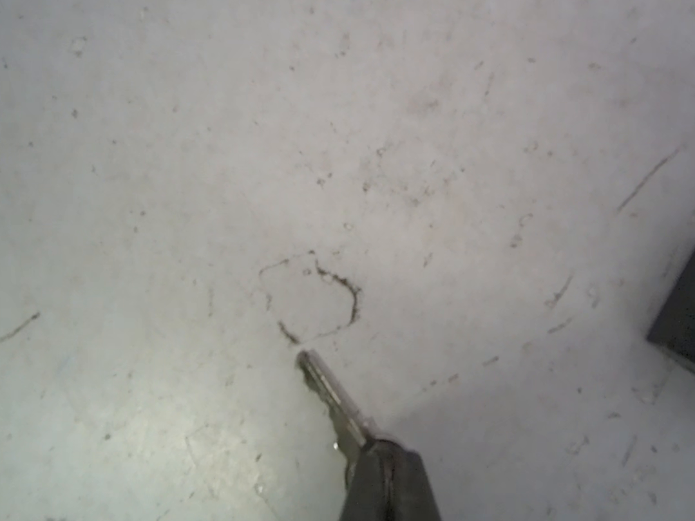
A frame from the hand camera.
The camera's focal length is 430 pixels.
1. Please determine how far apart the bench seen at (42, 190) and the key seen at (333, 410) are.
around 3.5 inches
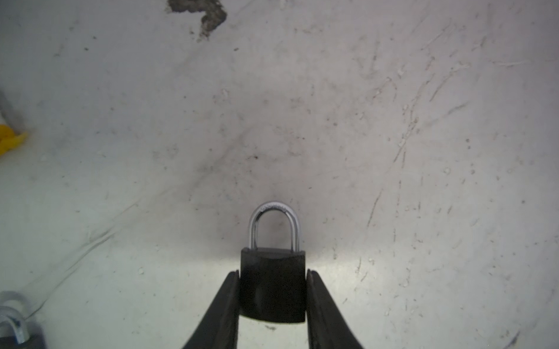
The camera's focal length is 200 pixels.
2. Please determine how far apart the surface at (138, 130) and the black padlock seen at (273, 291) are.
around 4.2 inches
